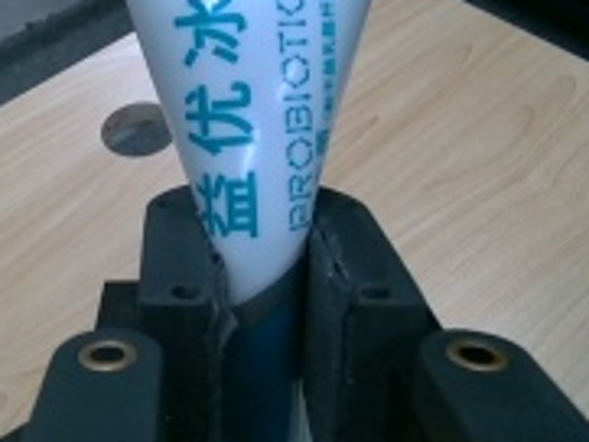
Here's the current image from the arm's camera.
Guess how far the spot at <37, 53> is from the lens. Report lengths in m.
1.390 metres

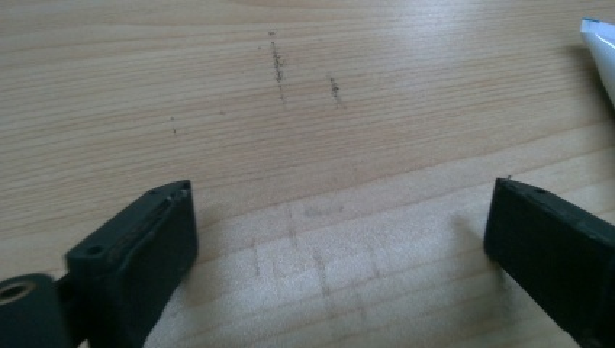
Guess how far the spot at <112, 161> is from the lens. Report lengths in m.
0.112 metres

